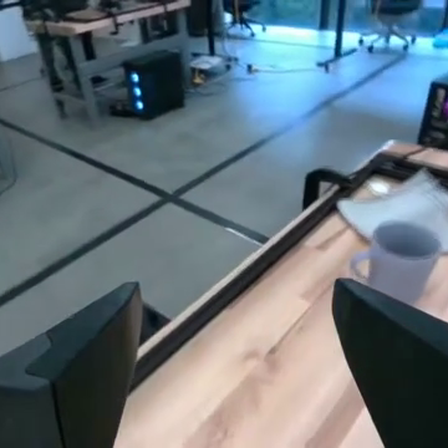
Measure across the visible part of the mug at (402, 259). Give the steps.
Real size ~ 8.4 cm
Opposite edges: (371, 243), (430, 273)
Size in the image = sqrt((430 - 371)**2 + (273 - 243)**2) = 66 px
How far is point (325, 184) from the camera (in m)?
0.851
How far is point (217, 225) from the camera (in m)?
2.164
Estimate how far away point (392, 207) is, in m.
0.748
